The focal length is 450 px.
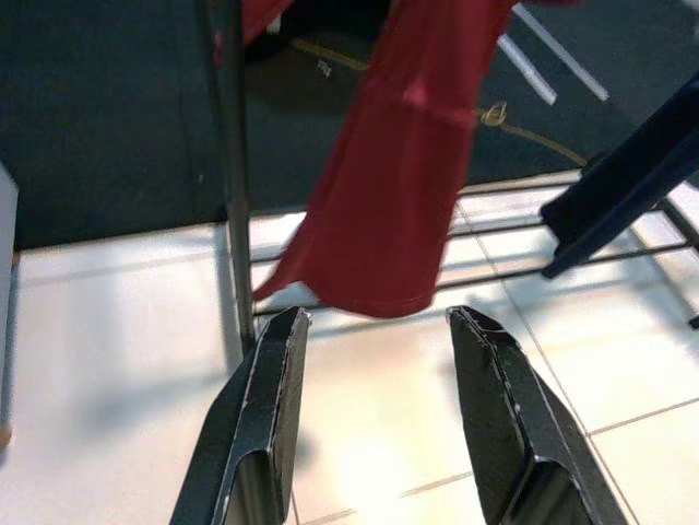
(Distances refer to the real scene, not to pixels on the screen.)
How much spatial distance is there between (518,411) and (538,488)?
0.038 feet

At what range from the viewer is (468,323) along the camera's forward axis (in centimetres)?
9.7

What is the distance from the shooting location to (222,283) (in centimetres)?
89.8

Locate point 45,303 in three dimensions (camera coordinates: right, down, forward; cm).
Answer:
(-59.1, 8.7, 83.3)

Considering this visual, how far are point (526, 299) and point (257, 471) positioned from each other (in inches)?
38.60

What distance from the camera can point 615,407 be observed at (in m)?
0.851

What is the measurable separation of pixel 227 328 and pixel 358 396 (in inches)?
11.05

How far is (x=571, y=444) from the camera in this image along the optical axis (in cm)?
6.9

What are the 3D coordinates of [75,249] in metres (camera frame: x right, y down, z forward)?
(-0.575, -0.016, 0.900)

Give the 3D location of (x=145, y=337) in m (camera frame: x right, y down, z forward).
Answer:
(-0.392, 0.148, 0.819)

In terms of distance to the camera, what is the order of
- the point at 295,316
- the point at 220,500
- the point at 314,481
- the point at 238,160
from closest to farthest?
the point at 220,500, the point at 295,316, the point at 238,160, the point at 314,481

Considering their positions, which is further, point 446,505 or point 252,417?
point 446,505

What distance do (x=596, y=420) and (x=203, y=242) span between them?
0.864 metres

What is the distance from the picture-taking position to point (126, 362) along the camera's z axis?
790 mm

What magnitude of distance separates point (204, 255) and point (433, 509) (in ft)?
2.126

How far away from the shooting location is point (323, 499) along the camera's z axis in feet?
2.326

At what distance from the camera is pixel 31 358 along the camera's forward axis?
77.6 centimetres

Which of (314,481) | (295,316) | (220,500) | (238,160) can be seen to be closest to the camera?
(220,500)

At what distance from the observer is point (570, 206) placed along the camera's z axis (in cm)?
80.1

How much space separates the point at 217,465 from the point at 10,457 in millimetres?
860

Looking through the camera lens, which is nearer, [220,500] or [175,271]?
[220,500]

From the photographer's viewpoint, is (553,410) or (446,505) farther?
(446,505)

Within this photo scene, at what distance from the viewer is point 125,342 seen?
80.8cm
